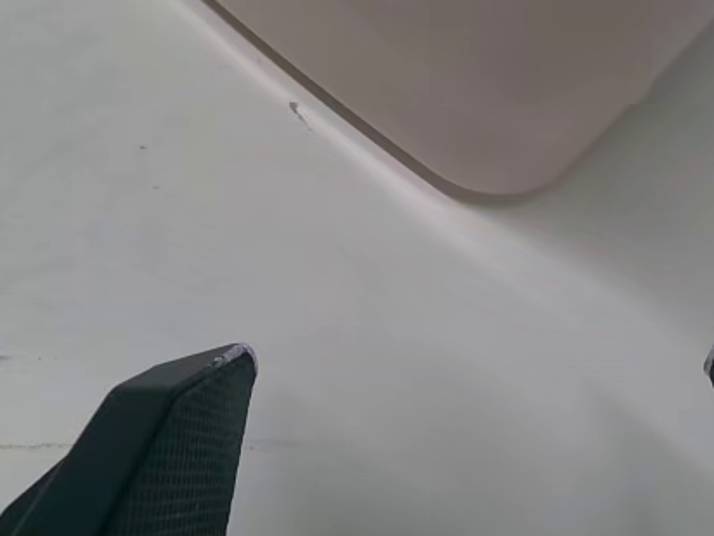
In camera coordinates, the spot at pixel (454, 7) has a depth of 12.0 cm.
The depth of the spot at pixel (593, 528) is 12.7 cm.
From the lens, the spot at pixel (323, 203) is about 16.3 cm away.
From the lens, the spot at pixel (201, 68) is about 17.3 cm away.
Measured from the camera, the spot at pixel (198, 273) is 15.2 cm away.
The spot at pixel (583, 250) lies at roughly 16.8 cm from the camera.
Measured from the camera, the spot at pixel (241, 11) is 17.3 cm away.
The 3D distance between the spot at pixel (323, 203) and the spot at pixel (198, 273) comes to 3.3 cm.
